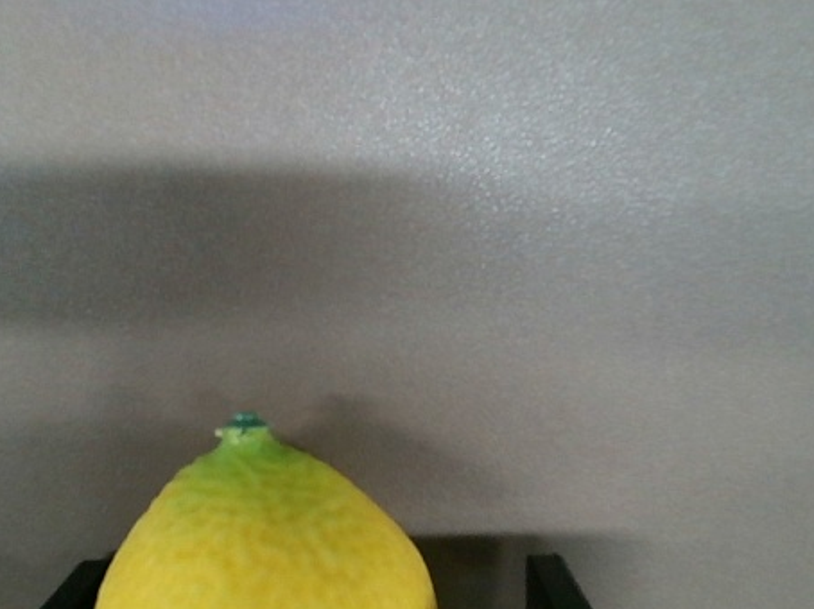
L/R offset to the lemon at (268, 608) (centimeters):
0.4 left
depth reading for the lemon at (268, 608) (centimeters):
9.5
